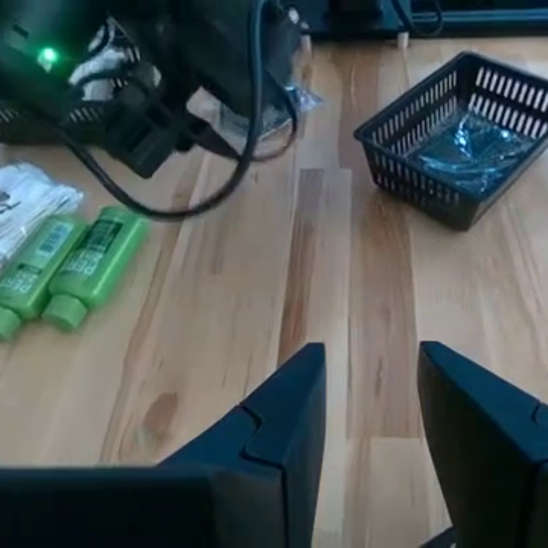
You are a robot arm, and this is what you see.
Measured only along the gripper's pointing direction, how far away from the fingertips is the green bottle at column 15, row 297?
19.6 centimetres forward.
What's the sideways correction so the jaws line up with the black basket at column 477, row 84?
From here, 11.6 centimetres right.
How much further along its pointing direction must the tool tip go to reach the level of the black basket at column 477, row 84?
36.8 centimetres.
Looking at the image, is the green bottle at column 15, row 297 situated on the gripper's left or right?
It's left for the green bottle at column 15, row 297.
